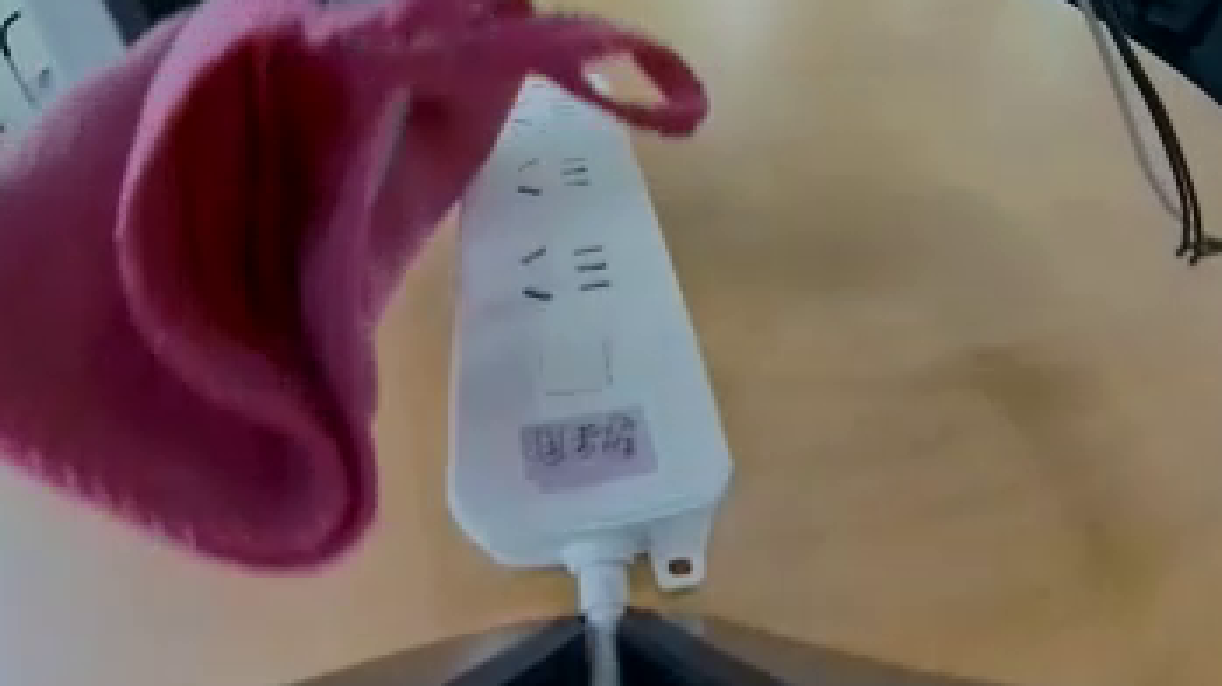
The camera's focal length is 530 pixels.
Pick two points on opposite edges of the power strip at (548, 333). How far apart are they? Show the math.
Actual size ≈ 5.6 cm
Edge pixels: (457, 330), (695, 338)
Apparent size = √((695 - 457)² + (338 - 330)²) = 238 px
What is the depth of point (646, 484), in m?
0.105
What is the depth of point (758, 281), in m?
0.182
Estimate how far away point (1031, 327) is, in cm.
16.7
